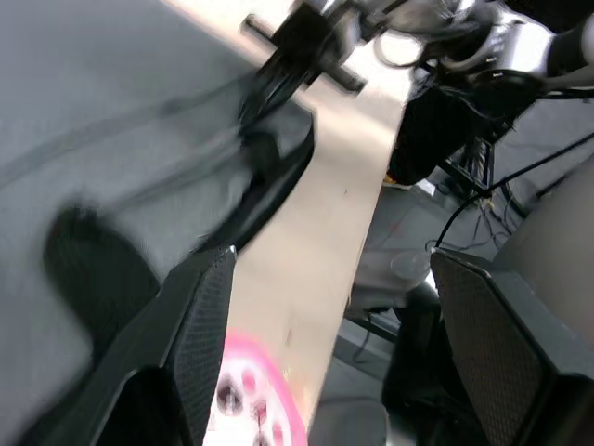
**Question:** What's the depth to the point at column 486, row 61, in cm?
**Answer:** 36.1 centimeters

**Question:** Give me the depth of the point at column 490, row 373. Report lengths in cm.
**Answer:** 7.0 centimeters

**Question:** At what distance from the camera does the point at column 284, row 298 appear, in cm?
**Answer:** 24.4 centimeters

**Question:** How far is the point at column 319, row 306 from where the picture was taken, in cm?
**Answer:** 25.3 centimeters

**Question:** Could you estimate how far the point at column 85, row 177 is from the camera, in cm?
**Answer:** 22.0 centimeters

**Question:** the depth at the point at column 148, row 195, in cm?
**Answer:** 23.4 centimeters

**Question:** Say the depth of the point at column 96, row 118. Report lengths in cm.
**Answer:** 24.2 centimeters

**Question:** distance from the point at column 148, row 195 to the point at column 284, row 298, in cm?
**Answer:** 11.1 centimeters

